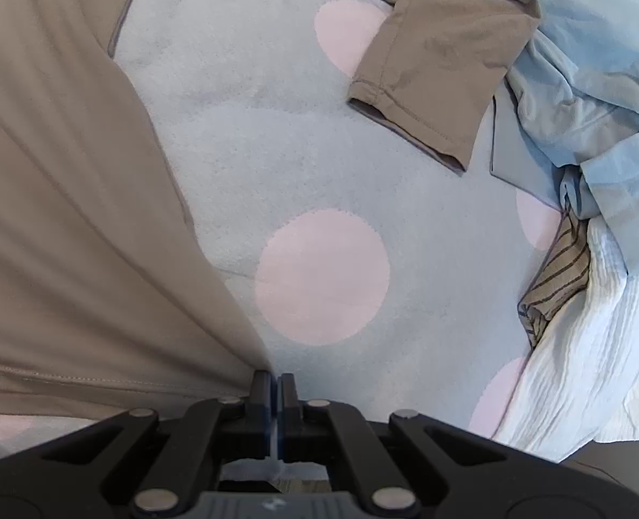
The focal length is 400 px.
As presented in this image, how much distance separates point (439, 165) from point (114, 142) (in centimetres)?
18.7

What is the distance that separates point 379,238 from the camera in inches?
8.77

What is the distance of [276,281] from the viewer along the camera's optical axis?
0.657 ft

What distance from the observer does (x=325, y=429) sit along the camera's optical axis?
9.1cm

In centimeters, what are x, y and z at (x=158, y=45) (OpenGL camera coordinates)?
(-8.3, 11.8, -18.4)

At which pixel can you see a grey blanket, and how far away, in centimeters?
(229, 151), 19.5 centimeters

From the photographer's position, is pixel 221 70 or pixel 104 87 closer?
pixel 104 87

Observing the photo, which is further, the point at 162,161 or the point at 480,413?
the point at 480,413

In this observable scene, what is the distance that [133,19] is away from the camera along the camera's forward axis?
0.587 ft

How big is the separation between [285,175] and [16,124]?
0.14 meters

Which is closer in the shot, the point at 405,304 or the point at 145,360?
the point at 145,360

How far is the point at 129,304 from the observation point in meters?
0.15

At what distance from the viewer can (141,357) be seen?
0.15 metres

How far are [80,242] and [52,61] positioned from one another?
0.349 ft

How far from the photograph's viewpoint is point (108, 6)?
17.3cm

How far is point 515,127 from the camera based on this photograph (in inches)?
10.69

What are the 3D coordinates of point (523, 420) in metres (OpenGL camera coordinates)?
(0.150, -0.112, -0.248)

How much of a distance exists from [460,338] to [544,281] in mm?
86
